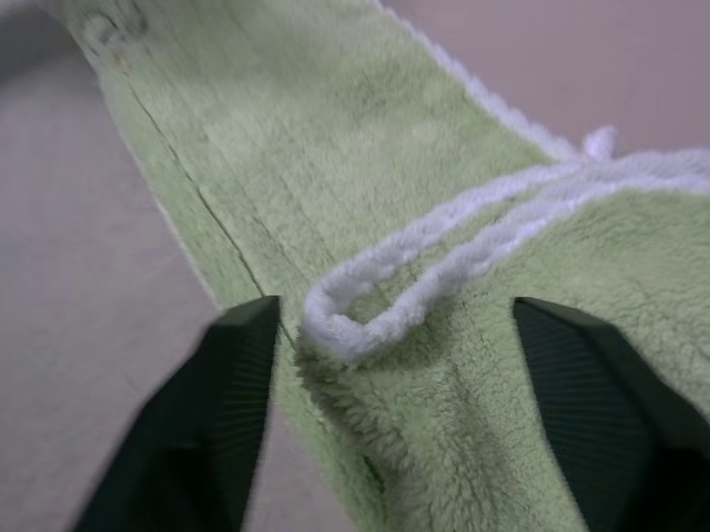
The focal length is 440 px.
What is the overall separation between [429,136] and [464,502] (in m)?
0.12

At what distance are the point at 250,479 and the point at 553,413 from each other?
5.8cm

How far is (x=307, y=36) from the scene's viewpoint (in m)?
0.19

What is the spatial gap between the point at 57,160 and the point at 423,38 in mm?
164

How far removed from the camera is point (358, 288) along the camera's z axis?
0.12m

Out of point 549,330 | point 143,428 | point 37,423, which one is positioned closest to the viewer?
point 143,428

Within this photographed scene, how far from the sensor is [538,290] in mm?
113

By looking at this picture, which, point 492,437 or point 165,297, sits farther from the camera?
point 165,297

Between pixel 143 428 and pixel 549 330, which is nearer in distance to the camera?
pixel 143 428

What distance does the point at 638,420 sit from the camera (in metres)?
0.06

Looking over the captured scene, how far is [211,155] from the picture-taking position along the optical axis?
0.17 meters

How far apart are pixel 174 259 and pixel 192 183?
0.097 feet

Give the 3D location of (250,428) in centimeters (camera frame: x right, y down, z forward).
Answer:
(-1.7, 2.8, 7.7)

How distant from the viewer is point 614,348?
73 mm

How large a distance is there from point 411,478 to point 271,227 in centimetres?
8.6

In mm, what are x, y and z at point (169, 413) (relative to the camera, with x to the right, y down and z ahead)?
(-26, 22, 65)

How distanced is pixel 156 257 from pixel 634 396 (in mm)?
151

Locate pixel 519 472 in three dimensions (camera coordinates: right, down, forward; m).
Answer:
(0.040, 0.048, 0.102)

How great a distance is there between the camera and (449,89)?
17.0 centimetres

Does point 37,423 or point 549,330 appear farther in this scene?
point 37,423

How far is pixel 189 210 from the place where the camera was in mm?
161

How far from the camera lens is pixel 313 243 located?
0.453 ft

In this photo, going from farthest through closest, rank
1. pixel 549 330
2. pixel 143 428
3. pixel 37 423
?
1. pixel 37 423
2. pixel 549 330
3. pixel 143 428
